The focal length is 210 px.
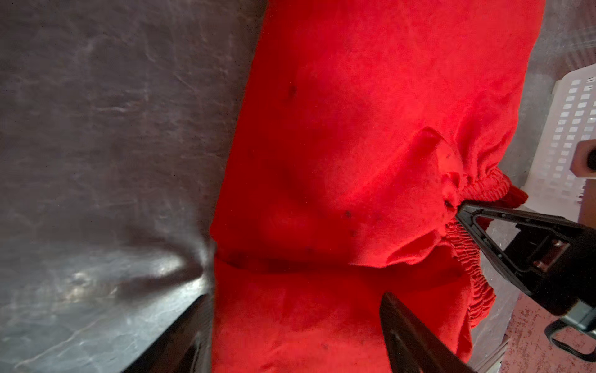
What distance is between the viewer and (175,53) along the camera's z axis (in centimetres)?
8.5

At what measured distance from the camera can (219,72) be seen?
9.4 centimetres

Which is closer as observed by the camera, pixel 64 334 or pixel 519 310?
pixel 64 334

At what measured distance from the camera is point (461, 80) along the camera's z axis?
0.133 meters

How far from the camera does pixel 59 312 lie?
83 millimetres

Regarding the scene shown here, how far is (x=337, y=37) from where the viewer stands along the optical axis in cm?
9.0

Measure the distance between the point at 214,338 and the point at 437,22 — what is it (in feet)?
0.603

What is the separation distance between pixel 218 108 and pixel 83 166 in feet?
0.177

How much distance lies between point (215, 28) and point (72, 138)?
0.219 ft

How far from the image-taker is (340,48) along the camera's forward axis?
0.091 m

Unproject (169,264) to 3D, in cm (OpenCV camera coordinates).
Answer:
(-6.1, 3.6, 10.0)

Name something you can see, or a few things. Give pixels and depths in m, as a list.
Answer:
- gathered waistband (477, 190): 0.195 m

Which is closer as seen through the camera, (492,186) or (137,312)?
(137,312)

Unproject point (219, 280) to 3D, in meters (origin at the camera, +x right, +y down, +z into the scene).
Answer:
(-0.038, 0.045, 0.106)

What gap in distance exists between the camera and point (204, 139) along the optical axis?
0.315 feet

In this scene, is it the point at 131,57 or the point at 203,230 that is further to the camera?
the point at 203,230

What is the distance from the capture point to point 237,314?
4.05 inches

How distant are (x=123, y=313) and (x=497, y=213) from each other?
0.921 ft
